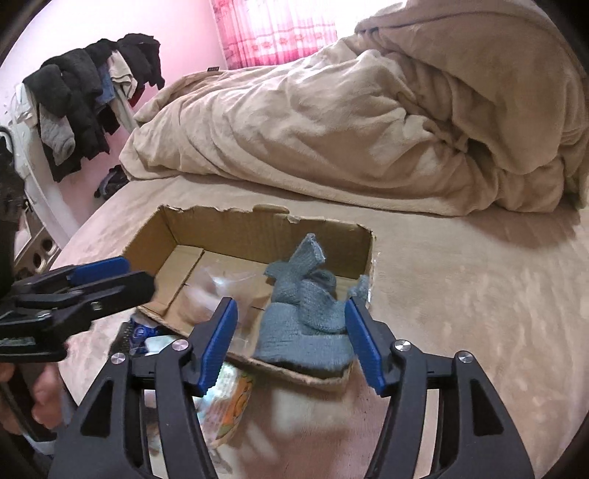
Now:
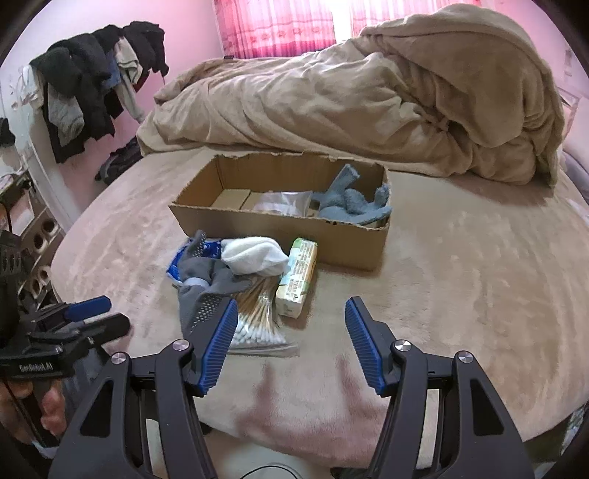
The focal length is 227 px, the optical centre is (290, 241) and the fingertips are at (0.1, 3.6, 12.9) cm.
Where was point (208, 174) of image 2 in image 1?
[154, 229]
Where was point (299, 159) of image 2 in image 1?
[251, 218]
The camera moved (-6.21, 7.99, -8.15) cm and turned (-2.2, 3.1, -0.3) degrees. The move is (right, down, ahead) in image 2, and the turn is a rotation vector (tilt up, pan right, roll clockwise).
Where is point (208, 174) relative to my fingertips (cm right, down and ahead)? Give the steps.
In image 1: (154, 229)
Lens distortion: too large to triangulate
Depth ≈ 31.8 cm
Right of the camera ≈ -12.4 cm
Down from the camera ≈ -10.1 cm
From the fingertips = (right, down, depth) - fingertips = (-12.4, -10.1, 31.8) - (0.1, 3.6, 12.9) = (-12.5, -13.7, 18.9) cm
Between the fingers? no
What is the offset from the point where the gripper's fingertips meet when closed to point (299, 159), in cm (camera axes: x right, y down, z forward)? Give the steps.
In image 1: (251, 218)
Lens distortion: small
Corrected for the turn = (251, 218) rotated by (2.2, -3.1, 0.3) degrees = (238, 209)
Parallax in x = 238 - 299 = -61 px
Pixels from centre = 238 - 290 = -52 px
Depth = (focal length · move right - pixels from centre · move ahead) / parallax = (227 · (-6.21) - (-52) · (-8.15)) / (-61) = (-1409.67 - 423.8) / (-61) = -1833.47 / (-61) = 30.1 cm
Right of the camera ≈ 1.2 cm
Down from the camera ≈ -11.3 cm
From the fingertips = (right, down, depth) - fingertips = (1.2, -11.3, 30.1) - (0.1, 3.6, 12.9) = (1.1, -14.9, 17.2) cm
Between the fingers? no
